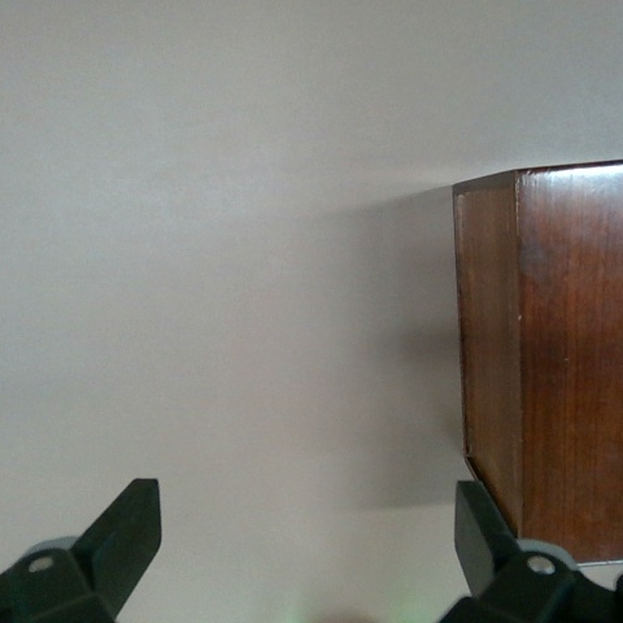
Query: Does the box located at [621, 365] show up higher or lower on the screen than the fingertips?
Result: higher
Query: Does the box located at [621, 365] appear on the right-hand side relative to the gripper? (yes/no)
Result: yes
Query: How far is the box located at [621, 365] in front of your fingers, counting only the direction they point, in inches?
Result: 9.6 in
